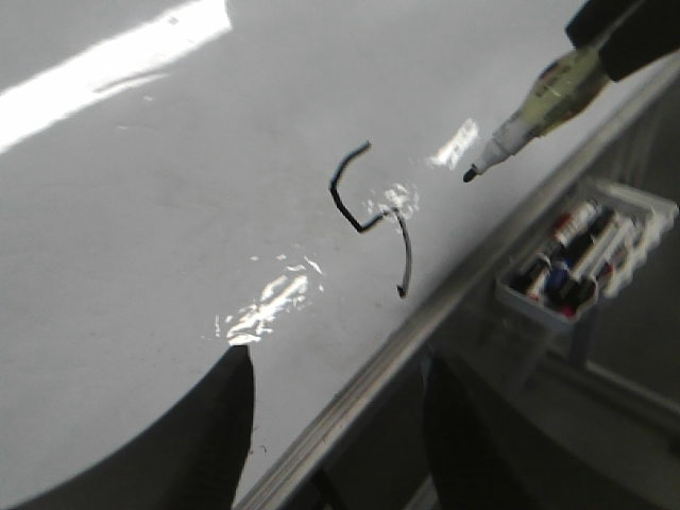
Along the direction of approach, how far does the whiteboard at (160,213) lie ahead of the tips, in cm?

17.1

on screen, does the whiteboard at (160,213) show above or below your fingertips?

above

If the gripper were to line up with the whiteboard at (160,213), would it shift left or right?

left

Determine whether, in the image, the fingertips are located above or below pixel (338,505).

above

